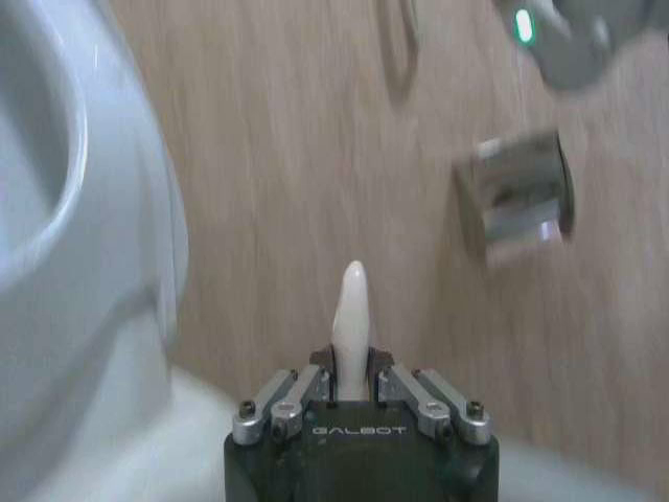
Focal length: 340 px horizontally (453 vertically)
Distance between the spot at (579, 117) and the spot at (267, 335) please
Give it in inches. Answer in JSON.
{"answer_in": 24.7}
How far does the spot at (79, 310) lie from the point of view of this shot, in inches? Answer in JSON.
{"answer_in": 8.8}
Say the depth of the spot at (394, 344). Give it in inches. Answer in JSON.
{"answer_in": 25.1}
